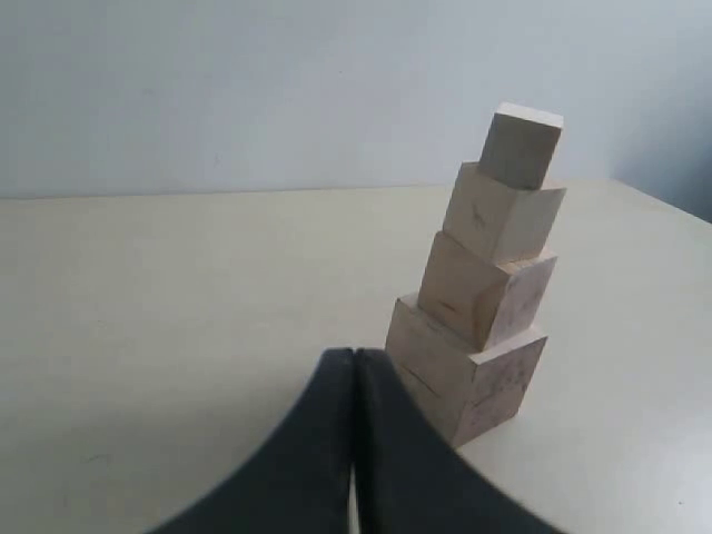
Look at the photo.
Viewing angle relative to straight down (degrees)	62 deg
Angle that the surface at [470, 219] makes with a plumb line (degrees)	1 deg
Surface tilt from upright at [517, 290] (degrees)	2 deg
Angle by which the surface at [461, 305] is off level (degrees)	88 deg
